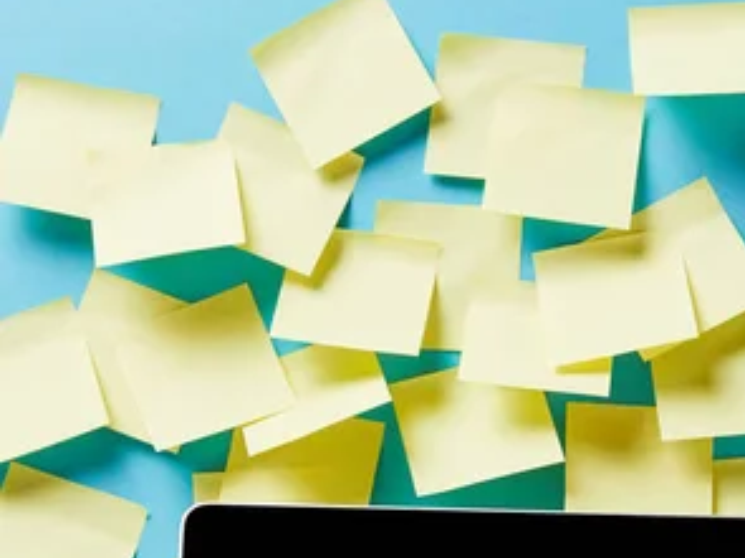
**Question:** The laptop bezel — depth? Use m.
**Answer:** The depth is 1.26 metres.

**Question:** How far back from the lens is the yellow sticky note located at (344, 74)? Use m.
**Answer:** 1.34 metres or so.

**Question:** How far does the camera sit from the spot at (66, 203)? Use m.
**Answer:** Estimated at 1.35 metres.

**Question:** Give me the depth of the spot at (491, 415). Use m.
**Answer:** Roughly 1.33 metres from the viewpoint.

**Question:** Judging from the image, how far is the yellow sticky note located at (344, 74) from the laptop bezel located at (390, 508)? Use m.
**Answer:** It's about 0.24 metres.

**Question:** Tell me how far into the scene the spot at (279, 64) sits, measured from the camera. Use m.
**Answer:** It's roughly 1.34 metres from the lens.

**Question:** What's the z-distance of the spot at (400, 66) from the camera? Use m.
**Answer:** That's 1.34 metres.

